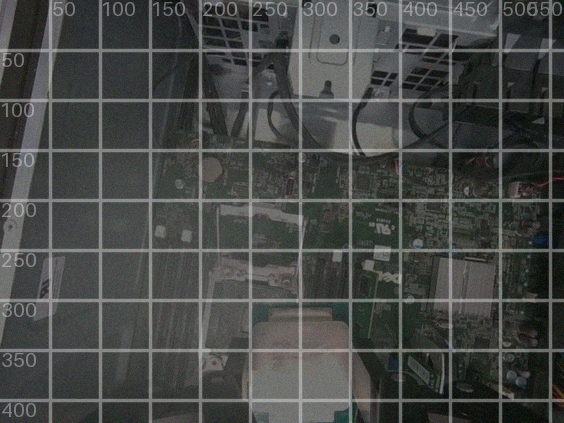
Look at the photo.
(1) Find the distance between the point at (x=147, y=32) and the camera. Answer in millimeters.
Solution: 228 millimeters
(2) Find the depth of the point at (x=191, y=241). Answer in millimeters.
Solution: 269 millimeters
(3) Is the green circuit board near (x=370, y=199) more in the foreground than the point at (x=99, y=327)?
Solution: no
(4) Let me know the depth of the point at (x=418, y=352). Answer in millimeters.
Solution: 239 millimeters
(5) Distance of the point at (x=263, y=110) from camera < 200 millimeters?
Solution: no
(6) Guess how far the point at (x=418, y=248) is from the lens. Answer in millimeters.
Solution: 275 millimeters
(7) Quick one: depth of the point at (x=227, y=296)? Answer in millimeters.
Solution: 274 millimeters
